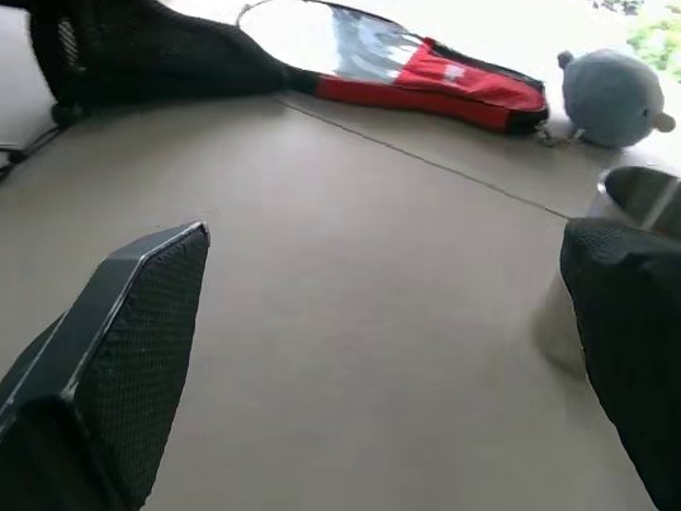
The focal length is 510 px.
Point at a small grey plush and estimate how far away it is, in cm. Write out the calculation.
Position in the image: (611, 98)
Edges: (611, 48), (623, 147)
Size in pixels = sqrt((623 - 611)^2 + (147 - 48)^2) = 100 px
True size: about 7.7 cm
Depth = focal length * true size / size in pixels = 510 * 7.7 / 100 = 39.3 cm
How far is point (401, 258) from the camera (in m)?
0.258
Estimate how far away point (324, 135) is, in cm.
33.8
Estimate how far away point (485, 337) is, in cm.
22.8
